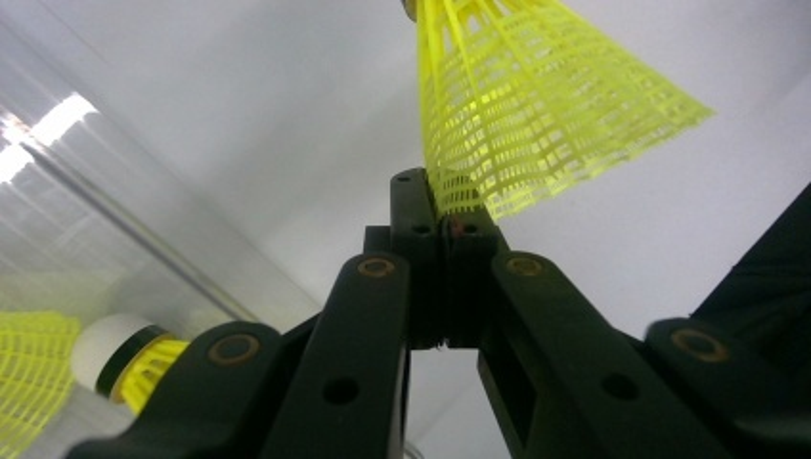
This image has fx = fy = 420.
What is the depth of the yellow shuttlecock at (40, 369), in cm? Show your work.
Actual size ≈ 4.4 cm
Endpoints: (40, 312), (40, 433)
Size in pixels = 433 - 312 = 121 px
Distance from the camera = focal length * actual size / size in pixels = 420 * 4.4 / 121 = 15.3 cm
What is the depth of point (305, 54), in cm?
16.3
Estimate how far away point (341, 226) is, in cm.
17.5
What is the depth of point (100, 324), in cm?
14.2
